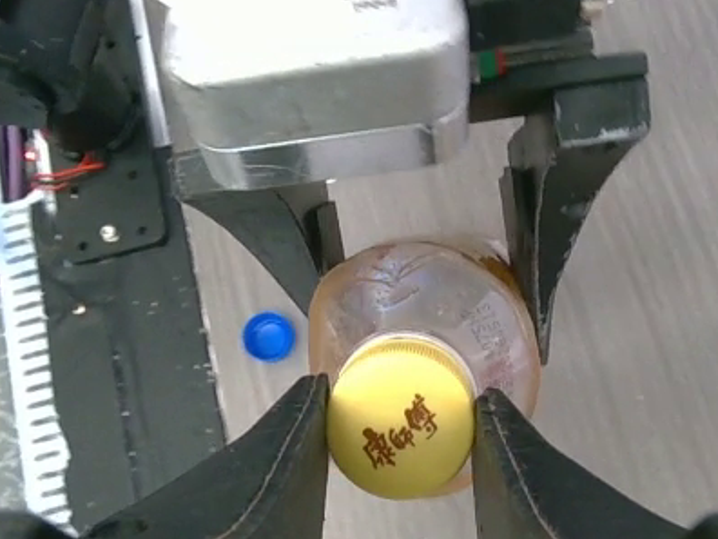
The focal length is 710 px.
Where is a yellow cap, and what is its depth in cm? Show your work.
Pixel: (401, 412)
Edges: (400, 334), (400, 498)
Apparent size = 498 - 334 = 164 px
Actual size: about 3.2 cm
Distance from the camera = focal length * actual size / apparent size = 710 * 3.2 / 164 = 13.9 cm
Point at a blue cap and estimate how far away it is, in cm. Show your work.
Pixel: (269, 333)
Edges: (243, 337), (294, 337)
Apparent size = 294 - 243 = 51 px
Actual size: about 3.1 cm
Distance from the camera = focal length * actual size / apparent size = 710 * 3.1 / 51 = 43.2 cm
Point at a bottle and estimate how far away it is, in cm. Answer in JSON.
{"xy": [414, 367], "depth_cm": 13.4}
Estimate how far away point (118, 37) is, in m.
0.49
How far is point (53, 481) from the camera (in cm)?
43.4
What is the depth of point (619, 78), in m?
0.15
